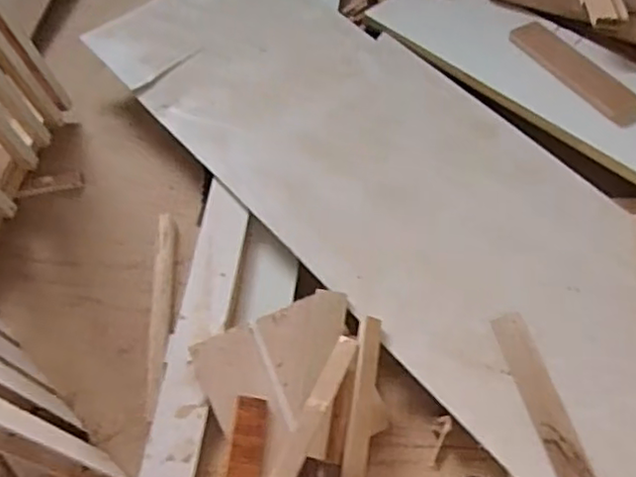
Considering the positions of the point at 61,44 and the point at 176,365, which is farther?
the point at 61,44

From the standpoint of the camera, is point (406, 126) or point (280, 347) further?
point (406, 126)

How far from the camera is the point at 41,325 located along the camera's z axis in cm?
75.7

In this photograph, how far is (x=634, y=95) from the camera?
2.493 feet

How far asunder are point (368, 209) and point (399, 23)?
0.31 m

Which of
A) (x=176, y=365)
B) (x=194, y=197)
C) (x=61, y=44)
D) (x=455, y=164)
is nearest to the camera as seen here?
(x=176, y=365)

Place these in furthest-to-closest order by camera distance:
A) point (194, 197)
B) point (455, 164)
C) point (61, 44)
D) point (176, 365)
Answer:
1. point (61, 44)
2. point (194, 197)
3. point (455, 164)
4. point (176, 365)

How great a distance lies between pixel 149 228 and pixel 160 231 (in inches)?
0.54

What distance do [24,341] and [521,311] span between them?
0.55 m

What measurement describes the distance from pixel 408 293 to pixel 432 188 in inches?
5.31

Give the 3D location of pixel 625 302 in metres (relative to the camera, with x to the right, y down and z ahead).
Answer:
(0.332, 0.069, 0.653)

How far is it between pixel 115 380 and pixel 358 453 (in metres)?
0.28

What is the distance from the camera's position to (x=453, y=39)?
85.3cm

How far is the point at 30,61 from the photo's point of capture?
2.692ft

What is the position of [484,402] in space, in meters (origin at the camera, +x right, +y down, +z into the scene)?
(0.166, 0.164, 0.624)

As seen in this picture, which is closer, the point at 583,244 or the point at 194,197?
the point at 583,244

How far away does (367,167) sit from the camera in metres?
0.77

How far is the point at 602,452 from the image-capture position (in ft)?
1.92

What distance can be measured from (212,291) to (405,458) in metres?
0.27

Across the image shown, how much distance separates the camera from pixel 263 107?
2.746 feet

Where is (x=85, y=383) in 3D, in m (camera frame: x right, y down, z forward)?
(-0.246, 0.154, 0.715)

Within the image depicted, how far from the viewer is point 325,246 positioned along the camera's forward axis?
2.403ft

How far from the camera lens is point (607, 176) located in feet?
2.36
